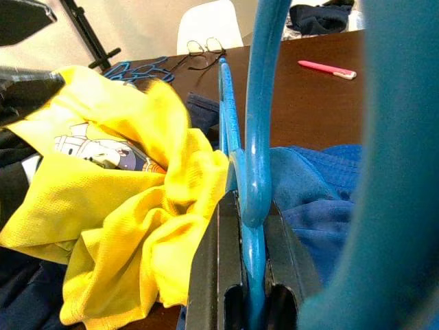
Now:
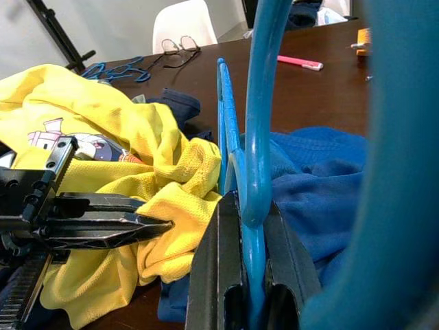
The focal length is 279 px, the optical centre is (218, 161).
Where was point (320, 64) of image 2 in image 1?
[353, 73]
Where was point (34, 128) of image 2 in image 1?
[61, 132]
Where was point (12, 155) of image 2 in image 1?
[38, 157]
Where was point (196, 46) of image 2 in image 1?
[222, 48]
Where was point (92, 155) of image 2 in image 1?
[116, 163]
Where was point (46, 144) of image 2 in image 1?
[71, 149]
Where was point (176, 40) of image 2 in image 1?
[202, 41]
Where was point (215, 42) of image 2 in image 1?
[241, 45]
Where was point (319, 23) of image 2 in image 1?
[350, 28]
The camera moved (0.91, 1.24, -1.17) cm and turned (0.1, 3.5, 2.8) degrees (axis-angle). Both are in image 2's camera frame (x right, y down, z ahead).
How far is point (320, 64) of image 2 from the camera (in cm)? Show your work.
Match in image 1: (353, 73)
Lens distortion: small
Corrected for the turn = (353, 73) rotated by (-0.1, -3.5, -2.8) degrees = (328, 70)
Disparity in x = 328 - 320 = 8 px, too small to triangulate
Depth ~ 41.8 cm
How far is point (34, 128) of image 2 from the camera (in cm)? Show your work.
Match in image 1: (61, 132)
Lens distortion: small
Corrected for the turn = (61, 132) rotated by (-0.1, -3.5, -2.8) degrees = (36, 140)
Disparity in y = 140 - 128 = 12 px
Pixels from centre = 140 - 161 = -21 px
Depth = (focal length * move down - pixels from centre * move ahead) / disparity = (279 * 1.24 - (-21) * (-1.17)) / 12 = (345.96 - 24.57) / 12 = 321.39 / 12 = 26.8 cm
